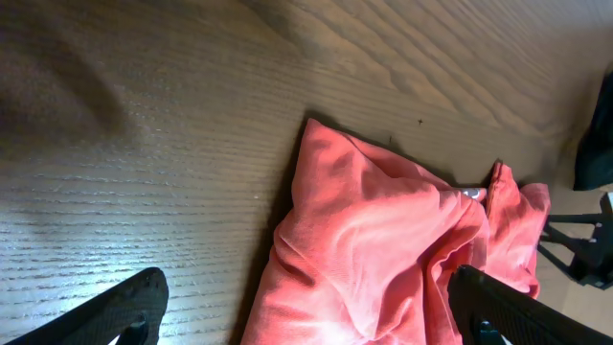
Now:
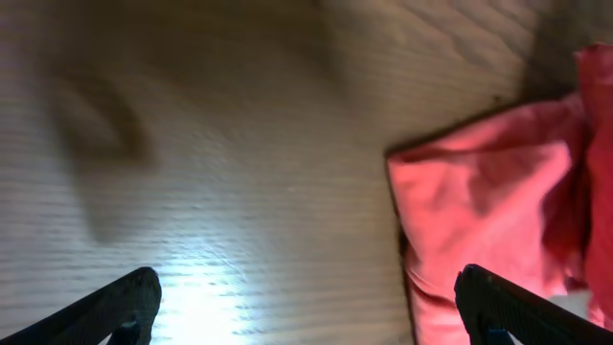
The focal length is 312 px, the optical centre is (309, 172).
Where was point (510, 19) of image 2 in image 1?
[431, 60]
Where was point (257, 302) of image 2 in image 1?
[219, 300]
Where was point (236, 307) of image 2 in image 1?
[199, 306]
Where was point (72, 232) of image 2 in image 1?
[39, 238]
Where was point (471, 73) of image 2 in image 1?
[403, 101]
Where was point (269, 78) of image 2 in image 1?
[242, 95]
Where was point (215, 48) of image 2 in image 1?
[196, 65]
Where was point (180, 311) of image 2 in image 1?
hidden
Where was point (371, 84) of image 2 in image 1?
[326, 106]
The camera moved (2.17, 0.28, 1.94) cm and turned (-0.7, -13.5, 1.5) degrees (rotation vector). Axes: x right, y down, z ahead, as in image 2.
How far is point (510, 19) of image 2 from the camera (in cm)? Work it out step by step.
Same point in image 1: (431, 60)
Lens distortion: small
Corrected for the turn = (431, 60) rotated by (0.7, 13.5, -1.5) degrees = (524, 36)
Shift in y = 36 − 19 = 17 px
Pixels from centre = 36 − 172 = -136 px
Depth = (focal length × move down − pixels from centre × move ahead) ÷ shift = (312 × 0.28 − (-136) × 1.94) ÷ 17 = (87.36 − (-263.84)) ÷ 17 = 351.2 ÷ 17 = 20.7 cm
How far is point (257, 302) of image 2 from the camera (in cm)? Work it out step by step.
Same point in image 1: (219, 300)
Lens distortion: small
Corrected for the turn = (219, 300) rotated by (0.7, 13.5, -1.5) degrees = (298, 292)
Shift in x = 298 − 257 = 41 px
Pixels from centre = 298 − 309 = -11 px
Depth = (focal length × move right − pixels from centre × move ahead) ÷ shift = (312 × 2.17 − (-11) × 1.94) ÷ 41 = (677.04 − (-21.34)) ÷ 41 = 698.38 ÷ 41 = 17.0 cm
